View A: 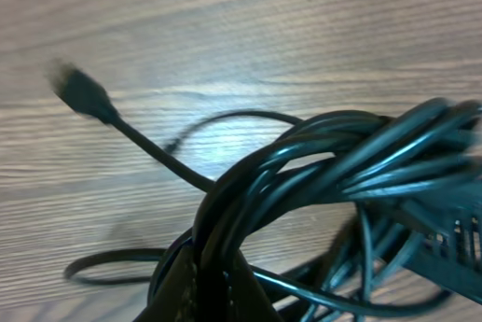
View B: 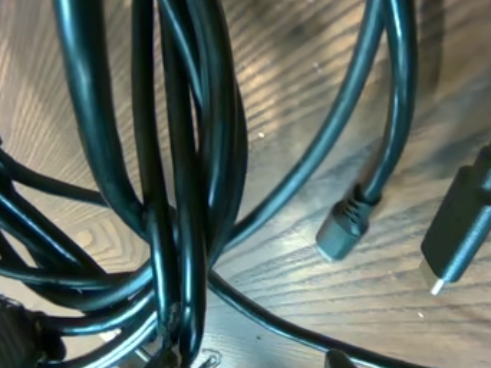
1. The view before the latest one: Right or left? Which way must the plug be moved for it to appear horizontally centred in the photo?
right
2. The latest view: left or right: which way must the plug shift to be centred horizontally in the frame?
left
